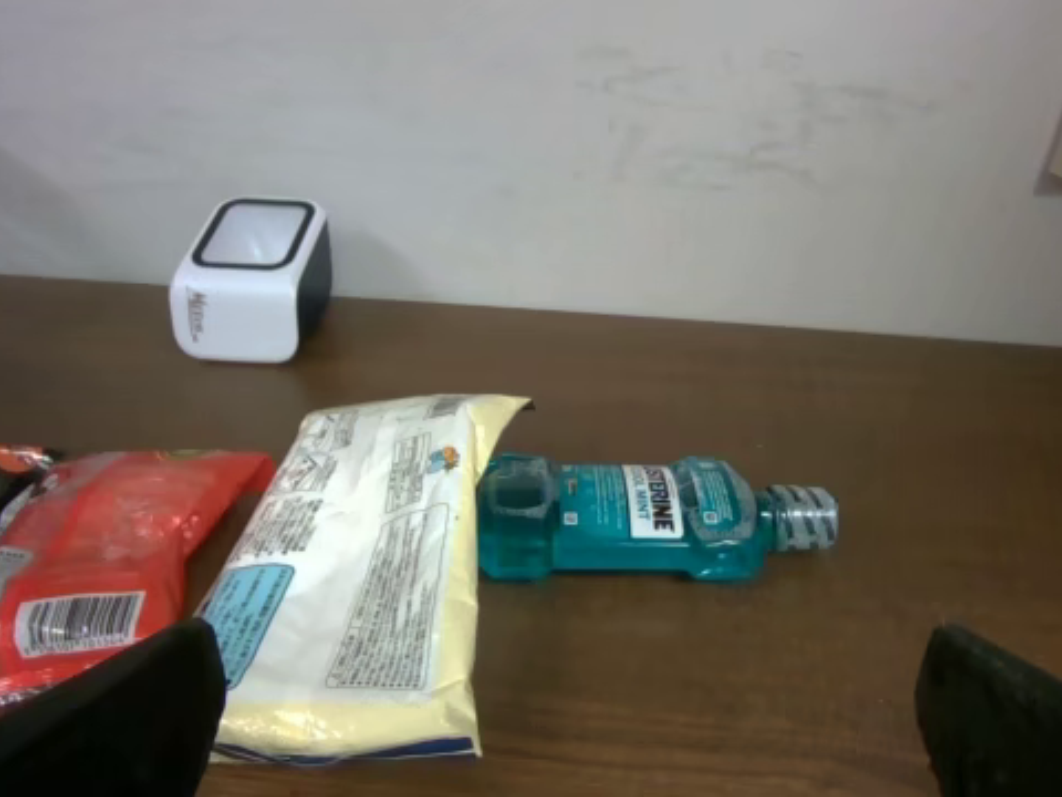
> What's the grasp width for the barcode at pixel <74, 623>? Report lengths in cm. Leave out the unit.
2.1
> How far away from the viewer does the barcode at pixel <74, 623> sit? Report lengths in cm. Leave out the unit.
26.5
